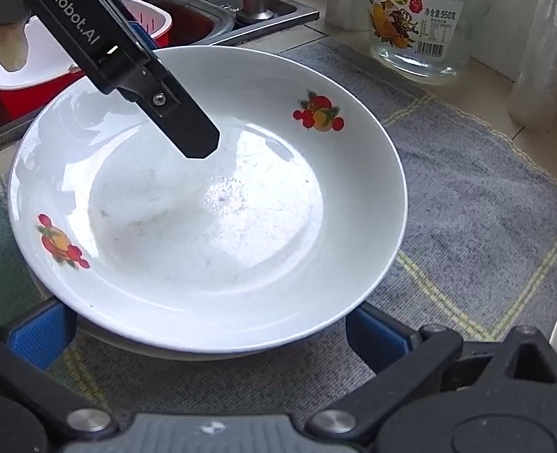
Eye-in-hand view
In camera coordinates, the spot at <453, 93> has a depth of 329 millimeters.
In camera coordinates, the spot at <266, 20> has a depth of 387 millimeters.
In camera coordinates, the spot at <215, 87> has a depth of 210 millimeters.
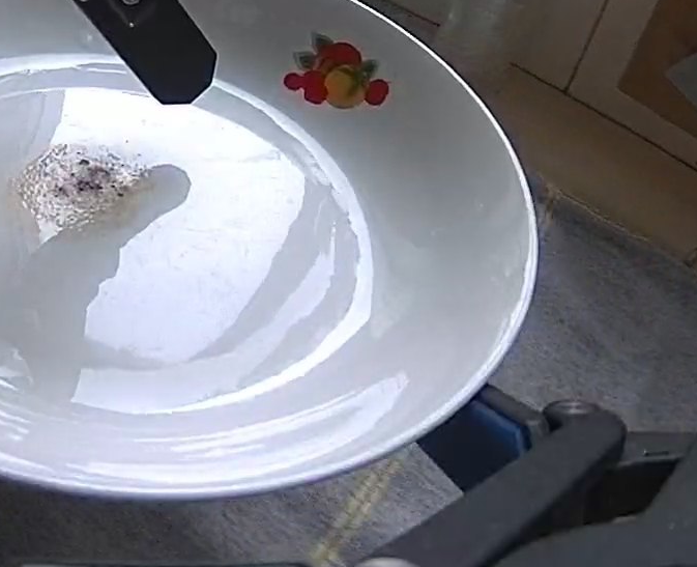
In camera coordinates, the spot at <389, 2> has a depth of 493 millimeters.
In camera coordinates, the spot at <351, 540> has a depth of 220 millimeters.
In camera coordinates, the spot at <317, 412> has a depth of 134 millimeters.
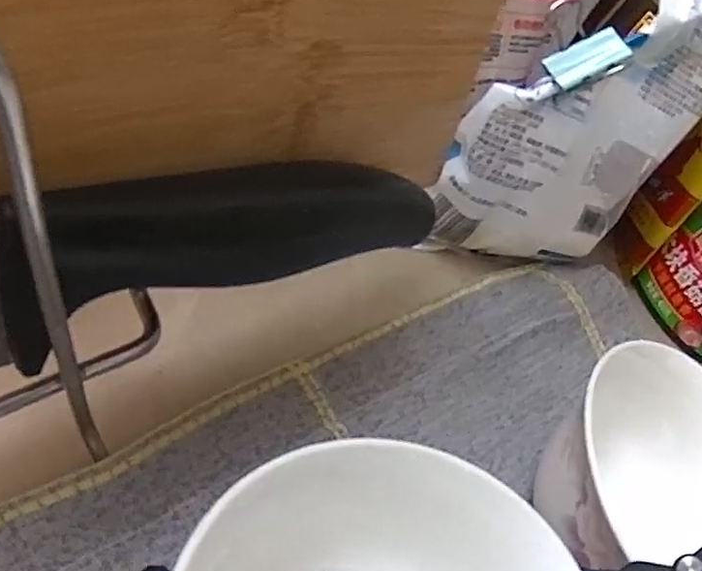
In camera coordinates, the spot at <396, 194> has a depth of 200 millimeters.
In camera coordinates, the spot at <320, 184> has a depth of 177 millimeters.
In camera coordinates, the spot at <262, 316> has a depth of 250 millimeters.
